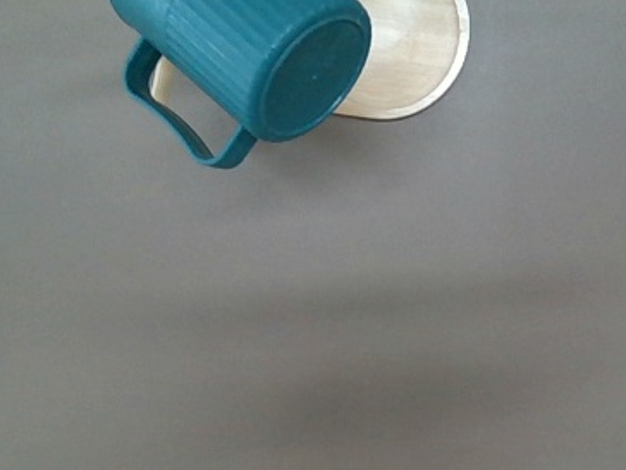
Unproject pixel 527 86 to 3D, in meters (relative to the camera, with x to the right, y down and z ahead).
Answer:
(0.174, -0.121, 0.539)

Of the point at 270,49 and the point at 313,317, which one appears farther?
the point at 313,317

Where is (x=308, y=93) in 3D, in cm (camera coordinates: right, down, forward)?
(-0.1, -6.3, 31.4)

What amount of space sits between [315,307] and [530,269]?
189 millimetres

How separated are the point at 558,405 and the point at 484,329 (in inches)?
3.95

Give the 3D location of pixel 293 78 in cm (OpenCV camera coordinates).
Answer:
(-0.7, -6.6, 29.6)

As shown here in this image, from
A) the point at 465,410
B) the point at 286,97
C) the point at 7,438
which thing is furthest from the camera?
the point at 7,438

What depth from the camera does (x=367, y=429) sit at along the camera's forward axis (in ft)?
1.939

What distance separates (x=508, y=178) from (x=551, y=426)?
228 mm

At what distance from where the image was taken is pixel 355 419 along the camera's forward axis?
59.1 cm

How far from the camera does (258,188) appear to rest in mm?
574

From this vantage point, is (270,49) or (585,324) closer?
(270,49)

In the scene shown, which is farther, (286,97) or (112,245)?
(112,245)

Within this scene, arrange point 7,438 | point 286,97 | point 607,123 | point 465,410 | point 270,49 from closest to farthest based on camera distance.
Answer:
point 270,49
point 286,97
point 607,123
point 465,410
point 7,438

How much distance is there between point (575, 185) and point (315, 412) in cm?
30.2

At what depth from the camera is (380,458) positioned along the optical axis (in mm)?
593

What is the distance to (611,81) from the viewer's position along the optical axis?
531 millimetres

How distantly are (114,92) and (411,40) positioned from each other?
243mm

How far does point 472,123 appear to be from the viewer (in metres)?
0.548

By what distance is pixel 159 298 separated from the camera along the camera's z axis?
23.49 inches

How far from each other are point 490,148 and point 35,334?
42.4 cm

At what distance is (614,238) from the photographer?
1.788 ft

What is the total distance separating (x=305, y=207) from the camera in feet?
1.877
